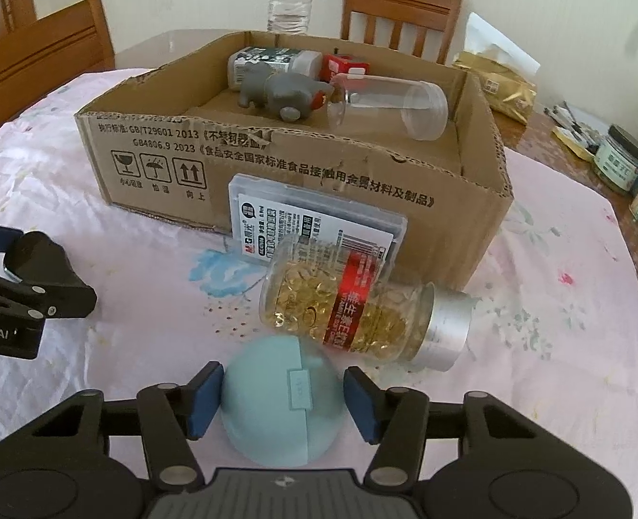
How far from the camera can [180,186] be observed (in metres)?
0.19

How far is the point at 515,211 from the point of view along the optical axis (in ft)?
0.89

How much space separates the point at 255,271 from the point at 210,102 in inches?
8.16

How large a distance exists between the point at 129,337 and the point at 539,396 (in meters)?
0.23

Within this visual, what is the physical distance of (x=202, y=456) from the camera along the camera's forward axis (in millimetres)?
128

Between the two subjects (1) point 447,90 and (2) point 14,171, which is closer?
(2) point 14,171

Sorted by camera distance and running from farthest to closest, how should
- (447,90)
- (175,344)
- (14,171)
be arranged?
(447,90), (14,171), (175,344)

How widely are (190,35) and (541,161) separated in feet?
2.12

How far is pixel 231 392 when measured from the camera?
4.72 inches

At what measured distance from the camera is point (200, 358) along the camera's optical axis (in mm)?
161

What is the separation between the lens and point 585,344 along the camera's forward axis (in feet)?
0.62

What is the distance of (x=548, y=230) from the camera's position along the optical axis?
26.4cm

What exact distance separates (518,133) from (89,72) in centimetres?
65.9

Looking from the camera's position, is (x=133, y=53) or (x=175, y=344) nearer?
(x=175, y=344)

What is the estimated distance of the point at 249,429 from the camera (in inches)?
4.47

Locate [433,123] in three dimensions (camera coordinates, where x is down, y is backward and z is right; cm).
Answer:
(-11.2, -26.7, 9.4)

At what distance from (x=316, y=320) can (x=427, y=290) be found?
0.05 meters

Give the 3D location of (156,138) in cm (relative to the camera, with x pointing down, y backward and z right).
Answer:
(-6.7, -17.0, -8.5)

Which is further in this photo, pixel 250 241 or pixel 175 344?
pixel 250 241

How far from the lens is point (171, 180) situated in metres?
0.19

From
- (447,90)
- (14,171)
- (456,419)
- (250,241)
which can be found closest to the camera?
(456,419)

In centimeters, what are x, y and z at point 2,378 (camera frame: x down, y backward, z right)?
(6.2, -13.0, -17.4)

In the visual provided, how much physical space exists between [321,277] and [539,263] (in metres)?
0.19
